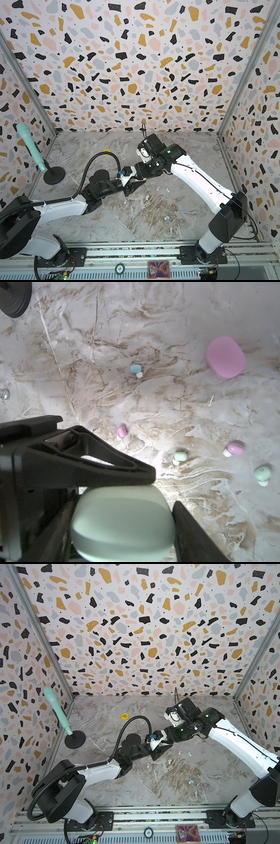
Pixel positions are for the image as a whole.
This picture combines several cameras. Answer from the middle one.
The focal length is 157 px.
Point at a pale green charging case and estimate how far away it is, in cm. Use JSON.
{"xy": [121, 526], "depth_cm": 8.3}
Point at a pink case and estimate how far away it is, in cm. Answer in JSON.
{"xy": [225, 357], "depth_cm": 23.0}
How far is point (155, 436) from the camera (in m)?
0.30
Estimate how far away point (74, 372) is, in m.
0.36
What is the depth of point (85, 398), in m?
0.35
